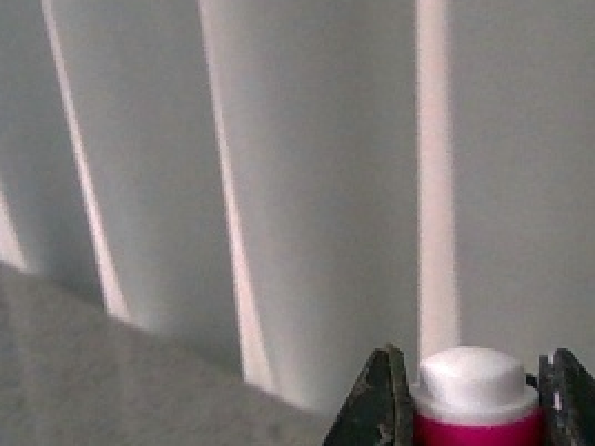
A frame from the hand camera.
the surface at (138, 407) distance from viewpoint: 0.591 m
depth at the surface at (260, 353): 0.584 m
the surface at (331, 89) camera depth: 0.468 m
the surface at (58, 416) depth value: 0.593 m
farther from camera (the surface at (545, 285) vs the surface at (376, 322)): The surface at (376, 322)
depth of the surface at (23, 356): 0.661 m
